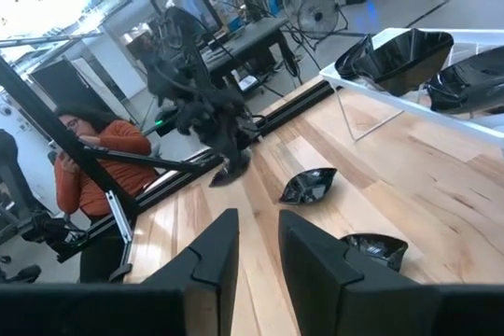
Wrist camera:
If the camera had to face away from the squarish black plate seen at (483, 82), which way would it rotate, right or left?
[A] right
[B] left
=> [B]
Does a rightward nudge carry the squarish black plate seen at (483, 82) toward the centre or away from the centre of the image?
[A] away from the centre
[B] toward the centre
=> [A]
